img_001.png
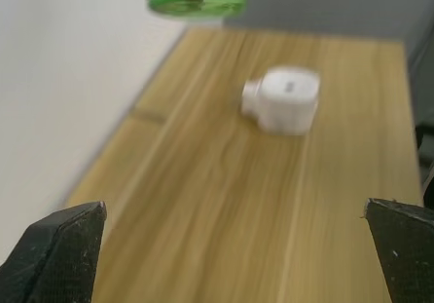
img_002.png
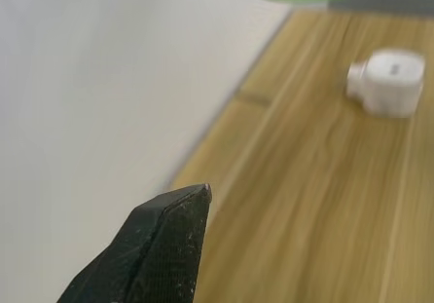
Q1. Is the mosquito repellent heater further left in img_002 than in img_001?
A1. No

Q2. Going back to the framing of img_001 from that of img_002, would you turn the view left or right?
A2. Right

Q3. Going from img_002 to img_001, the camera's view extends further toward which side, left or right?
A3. Right

